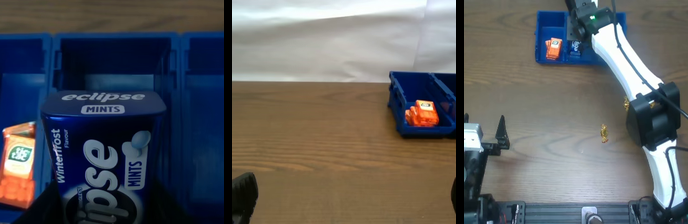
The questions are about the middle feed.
Check whether the orange box at 423,114 sits less than 20 in away from the jaw tips.
=> Yes
Relative to the gripper, how far over to the left or right is the tray at 429,127? (Unit: inches)
=> 5.1 in to the right
By how much should the gripper move forward to bring its tips level with the tray at 429,127? (Unit: inches)
=> 10.2 in
